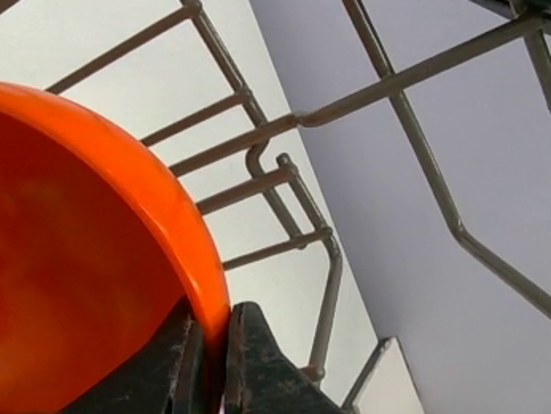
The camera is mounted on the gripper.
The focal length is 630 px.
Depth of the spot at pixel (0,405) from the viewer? Somewhere near 17.5 centimeters.
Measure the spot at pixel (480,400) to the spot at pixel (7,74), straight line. They're about 66.0 centimeters apart.
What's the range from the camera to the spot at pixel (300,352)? It's about 54.0 centimeters away.
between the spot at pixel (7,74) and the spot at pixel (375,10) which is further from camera Looks like the spot at pixel (375,10).
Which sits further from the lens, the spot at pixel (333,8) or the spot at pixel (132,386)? Probably the spot at pixel (333,8).
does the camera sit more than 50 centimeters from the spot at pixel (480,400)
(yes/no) yes
